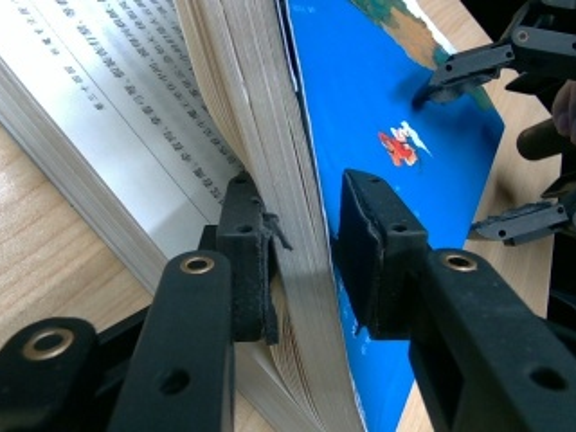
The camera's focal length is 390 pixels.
### So how far away from us is the spot at [236, 231] in this picture?
Options: 32 millimetres | 51 millimetres | 80 millimetres | 20 millimetres
80 millimetres

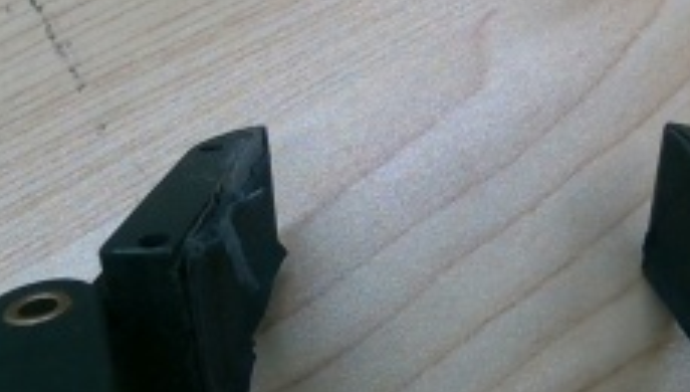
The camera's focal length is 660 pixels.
### So how far away from us is the spot at [525, 309] in this picture?
Options: 102 millimetres | 196 millimetres
102 millimetres

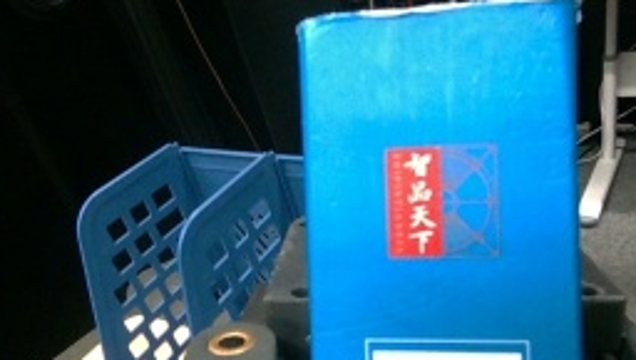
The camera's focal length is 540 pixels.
### So how far away from us is the spot at [244, 105] in this picture?
Options: 811 millimetres | 3731 millimetres | 1739 millimetres
1739 millimetres

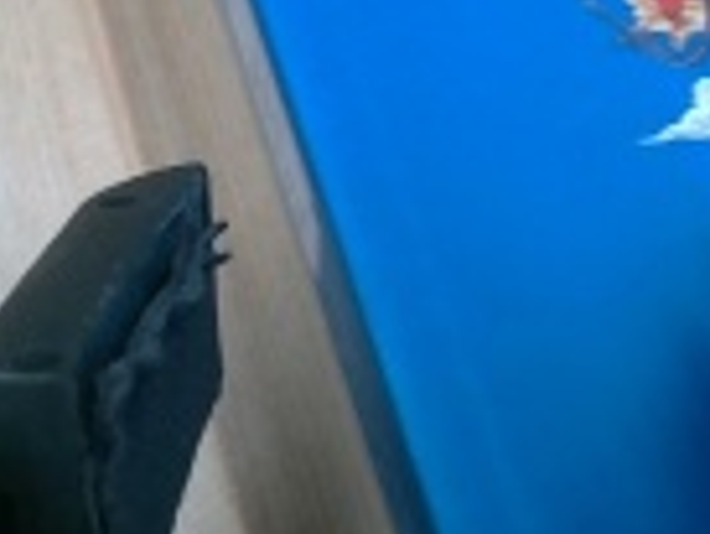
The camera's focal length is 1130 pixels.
### So how far away from us is the spot at [536, 209] in this picture?
Options: 101 millimetres | 569 millimetres | 180 millimetres | 320 millimetres
101 millimetres

